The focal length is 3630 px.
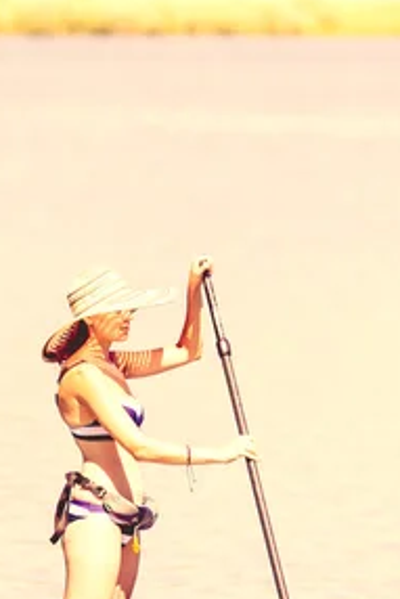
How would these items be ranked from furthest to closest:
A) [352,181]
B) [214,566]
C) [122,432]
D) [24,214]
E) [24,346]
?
[352,181] > [24,214] > [24,346] > [214,566] > [122,432]

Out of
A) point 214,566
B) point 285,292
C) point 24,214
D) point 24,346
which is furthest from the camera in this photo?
point 24,214

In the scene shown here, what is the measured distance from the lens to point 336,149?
195 ft

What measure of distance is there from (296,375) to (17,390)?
2304 mm

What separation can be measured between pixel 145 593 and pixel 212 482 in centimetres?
403

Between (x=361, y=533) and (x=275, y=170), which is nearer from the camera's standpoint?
(x=361, y=533)

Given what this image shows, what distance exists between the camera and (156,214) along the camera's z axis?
42.0 m

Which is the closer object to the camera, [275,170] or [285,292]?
[285,292]

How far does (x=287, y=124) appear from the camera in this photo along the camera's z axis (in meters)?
67.6

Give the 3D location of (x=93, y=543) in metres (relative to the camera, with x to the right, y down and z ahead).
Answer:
(-0.32, 0.73, 10.83)

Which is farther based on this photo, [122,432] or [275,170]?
[275,170]

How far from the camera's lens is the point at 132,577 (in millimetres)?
11053

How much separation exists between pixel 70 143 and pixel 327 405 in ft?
116

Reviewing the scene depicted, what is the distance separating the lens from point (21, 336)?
87.5ft

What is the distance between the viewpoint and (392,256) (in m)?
36.5

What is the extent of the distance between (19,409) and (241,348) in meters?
4.17

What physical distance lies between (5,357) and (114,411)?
14609mm

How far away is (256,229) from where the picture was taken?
132 ft

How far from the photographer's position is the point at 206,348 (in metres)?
26.7

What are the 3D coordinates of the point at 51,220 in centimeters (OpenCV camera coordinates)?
(-168, -89, 4088)

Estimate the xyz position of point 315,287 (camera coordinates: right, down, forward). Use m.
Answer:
(1.02, -0.10, 32.25)

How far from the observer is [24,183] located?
48126 mm

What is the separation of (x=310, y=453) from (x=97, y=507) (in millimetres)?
10031
